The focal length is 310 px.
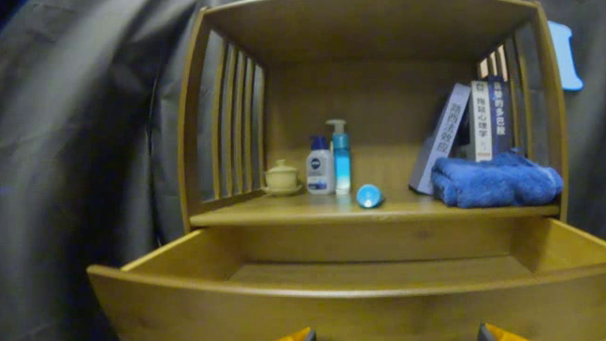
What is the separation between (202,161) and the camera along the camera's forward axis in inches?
31.56

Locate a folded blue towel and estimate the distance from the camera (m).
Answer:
(496, 181), 0.328 m

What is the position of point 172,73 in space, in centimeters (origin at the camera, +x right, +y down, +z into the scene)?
(-40.6, -33.2, 80.6)

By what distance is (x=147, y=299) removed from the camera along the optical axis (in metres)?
0.198

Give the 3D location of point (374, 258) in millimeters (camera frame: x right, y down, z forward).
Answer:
(115, 166, 477)

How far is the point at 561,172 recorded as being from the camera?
304 millimetres

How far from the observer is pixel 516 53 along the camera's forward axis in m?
0.422

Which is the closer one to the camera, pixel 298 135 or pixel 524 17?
pixel 524 17

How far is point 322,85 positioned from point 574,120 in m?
0.764

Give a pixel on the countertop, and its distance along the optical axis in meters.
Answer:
(280, 214), 0.416 meters

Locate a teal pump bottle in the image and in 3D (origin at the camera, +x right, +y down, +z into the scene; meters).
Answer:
(340,155), at (0.080, -0.036, 0.658)

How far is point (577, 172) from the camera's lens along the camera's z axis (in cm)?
65.8

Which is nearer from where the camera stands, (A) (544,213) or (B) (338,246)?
(A) (544,213)

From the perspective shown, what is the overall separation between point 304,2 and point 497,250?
0.579m

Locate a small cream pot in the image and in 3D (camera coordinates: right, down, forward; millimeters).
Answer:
[281, 176], at (-45, 14, 653)

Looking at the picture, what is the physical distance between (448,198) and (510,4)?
379 millimetres

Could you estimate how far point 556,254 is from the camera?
0.897ft

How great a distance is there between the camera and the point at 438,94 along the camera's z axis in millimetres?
682

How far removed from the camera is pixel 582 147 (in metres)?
0.645

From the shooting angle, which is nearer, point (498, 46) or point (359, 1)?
point (359, 1)

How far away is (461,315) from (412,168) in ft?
1.923
